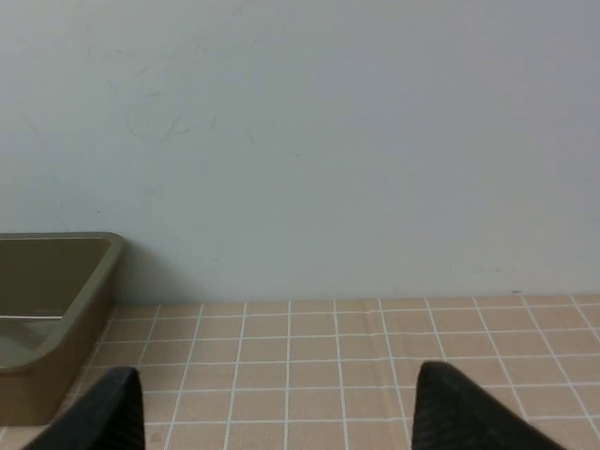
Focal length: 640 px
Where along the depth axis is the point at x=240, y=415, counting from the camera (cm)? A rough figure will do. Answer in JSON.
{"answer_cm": 52}
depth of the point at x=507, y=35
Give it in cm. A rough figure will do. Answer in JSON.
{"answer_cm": 57}
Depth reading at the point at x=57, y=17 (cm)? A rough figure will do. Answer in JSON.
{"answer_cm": 57}
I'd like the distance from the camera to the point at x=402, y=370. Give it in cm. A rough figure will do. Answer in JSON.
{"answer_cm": 57}
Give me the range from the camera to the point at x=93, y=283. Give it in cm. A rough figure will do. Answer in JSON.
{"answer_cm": 56}
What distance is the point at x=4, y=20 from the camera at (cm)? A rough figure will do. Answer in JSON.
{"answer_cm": 57}
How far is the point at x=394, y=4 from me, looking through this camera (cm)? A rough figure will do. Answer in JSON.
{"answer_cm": 56}
